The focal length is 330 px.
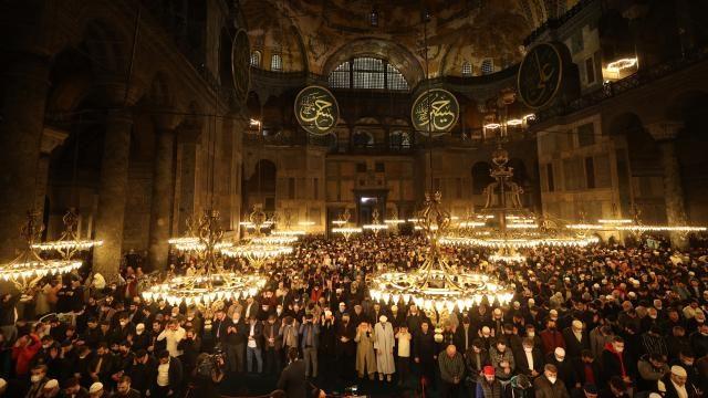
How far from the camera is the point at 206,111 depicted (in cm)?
1187

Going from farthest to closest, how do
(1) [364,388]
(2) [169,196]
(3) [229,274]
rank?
1. (2) [169,196]
2. (1) [364,388]
3. (3) [229,274]

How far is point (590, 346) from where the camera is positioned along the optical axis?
4.89 meters

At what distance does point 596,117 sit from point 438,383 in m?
13.6

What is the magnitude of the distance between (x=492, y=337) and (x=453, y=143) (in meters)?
17.9

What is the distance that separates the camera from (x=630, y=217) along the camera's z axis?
43.0 ft

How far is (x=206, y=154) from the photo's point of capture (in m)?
11.9

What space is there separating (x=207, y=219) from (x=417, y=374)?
170 inches

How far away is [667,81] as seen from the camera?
10.9m

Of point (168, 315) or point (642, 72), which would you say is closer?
point (168, 315)

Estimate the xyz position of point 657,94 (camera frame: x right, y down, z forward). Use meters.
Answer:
(10.57, -3.64, 11.35)

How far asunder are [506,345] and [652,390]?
5.36 ft

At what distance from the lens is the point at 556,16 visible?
51.2 feet

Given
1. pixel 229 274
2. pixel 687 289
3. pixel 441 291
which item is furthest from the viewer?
pixel 687 289

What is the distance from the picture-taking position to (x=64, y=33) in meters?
5.21

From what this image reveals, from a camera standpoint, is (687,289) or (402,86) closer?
(687,289)

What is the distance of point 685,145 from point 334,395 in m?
18.2

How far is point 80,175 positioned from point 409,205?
17.6 m

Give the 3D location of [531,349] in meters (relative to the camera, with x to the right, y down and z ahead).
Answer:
(2.44, 2.08, 4.49)

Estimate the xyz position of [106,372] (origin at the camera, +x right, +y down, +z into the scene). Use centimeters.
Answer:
(-315, 220, 415)

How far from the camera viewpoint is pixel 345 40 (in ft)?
68.9

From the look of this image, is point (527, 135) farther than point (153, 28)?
Yes

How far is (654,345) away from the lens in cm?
445
